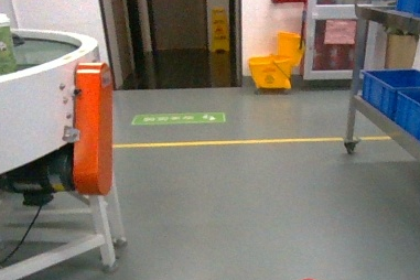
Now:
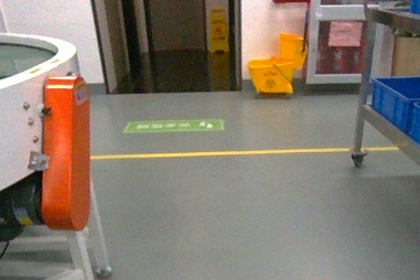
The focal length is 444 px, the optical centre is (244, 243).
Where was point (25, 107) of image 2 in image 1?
[61, 87]
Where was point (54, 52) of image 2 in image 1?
[77, 45]
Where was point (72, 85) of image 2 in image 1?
[99, 70]
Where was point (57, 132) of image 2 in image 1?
[86, 110]
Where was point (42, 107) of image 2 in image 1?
[74, 88]
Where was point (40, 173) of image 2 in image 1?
[71, 145]
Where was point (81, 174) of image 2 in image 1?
[105, 147]
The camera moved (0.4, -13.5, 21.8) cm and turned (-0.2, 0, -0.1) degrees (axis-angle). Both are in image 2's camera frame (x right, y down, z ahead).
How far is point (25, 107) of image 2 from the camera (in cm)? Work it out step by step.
In image 1: (61, 87)
Lens distortion: small
Without the rotation = (61, 87) rotated by (0.2, 0, 0.1) degrees = (61, 85)
Shift in x = 61 - 25 = 36 px
Pixels from centre = 61 - 244 = -183 px
Depth = (focal length * move right - pixels from centre * move ahead) / shift = (444 * 0.4 - (-183) * 21.8) / 36 = (177.6 - (-3989.4)) / 36 = 4167 / 36 = 115.8 cm
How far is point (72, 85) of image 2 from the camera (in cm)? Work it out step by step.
In image 1: (99, 70)
Lens distortion: small
Without the rotation = (99, 70) rotated by (0.2, 0, 0.1) degrees = (99, 68)
Shift in x = 99 - 72 = 27 px
Pixels from centre = 99 - 244 = -145 px
Depth = (focal length * move right - pixels from centre * move ahead) / shift = (444 * 0.4 - (-145) * 21.8) / 27 = (177.6 - (-3161)) / 27 = 3338.6 / 27 = 123.7 cm
